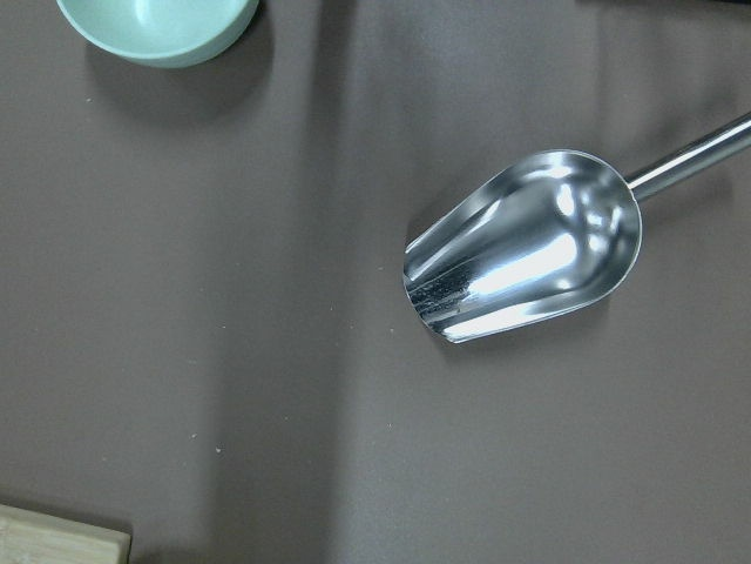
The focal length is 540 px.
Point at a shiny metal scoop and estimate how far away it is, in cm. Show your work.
Location: (543, 240)
Endpoints: (563, 151), (606, 295)
Span in pixels = √((606 − 563)² + (295 − 151)²) = 150 px
Actual span ≈ 9.1 cm
Distance from the camera = focal length × actual span / span in pixels = 540 × 9.1 / 150 = 32.8 cm
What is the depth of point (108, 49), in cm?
33.0
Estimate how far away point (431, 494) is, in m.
0.361
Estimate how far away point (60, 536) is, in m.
0.355
